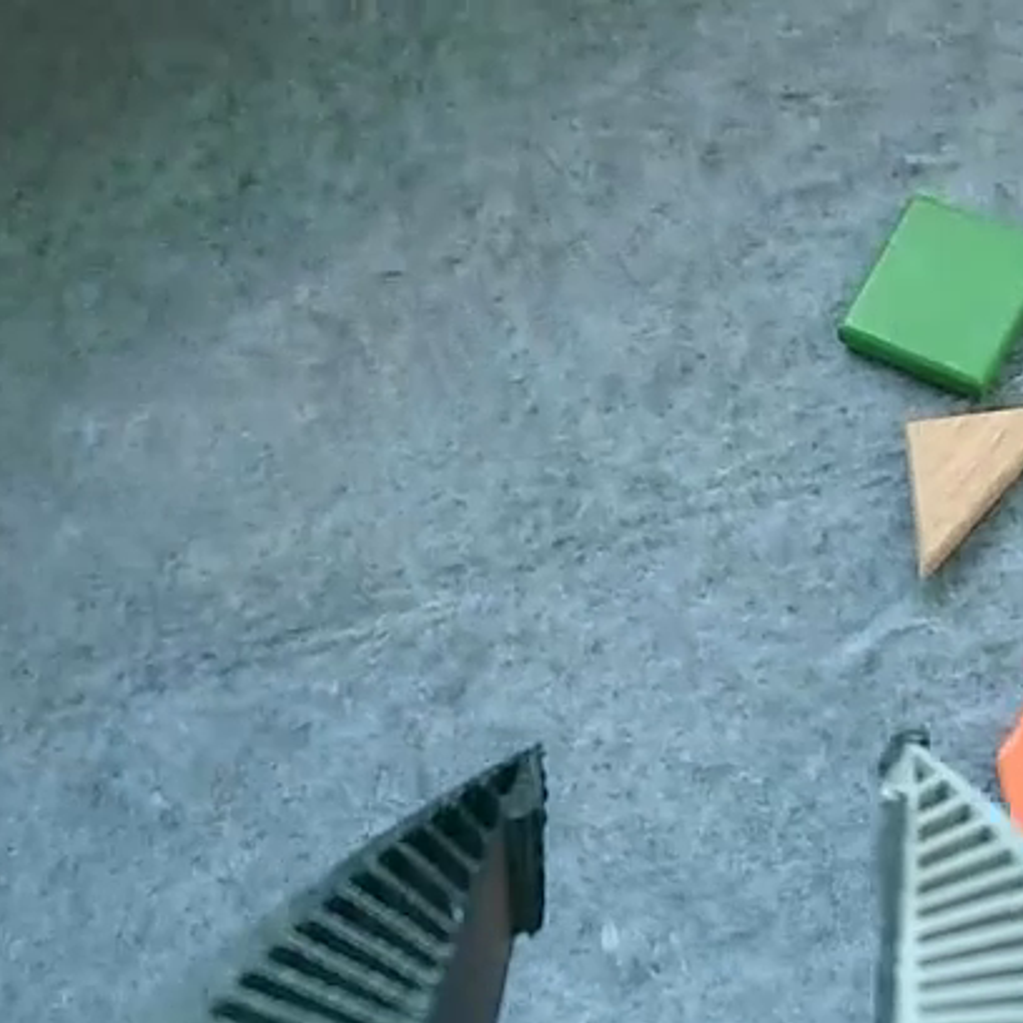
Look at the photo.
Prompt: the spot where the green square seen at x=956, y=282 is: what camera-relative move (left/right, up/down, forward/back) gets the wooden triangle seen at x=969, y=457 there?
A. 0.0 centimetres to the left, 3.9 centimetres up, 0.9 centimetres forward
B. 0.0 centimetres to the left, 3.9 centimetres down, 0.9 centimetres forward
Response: A. 0.0 centimetres to the left, 3.9 centimetres up, 0.9 centimetres forward

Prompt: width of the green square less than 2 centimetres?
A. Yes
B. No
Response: B. No

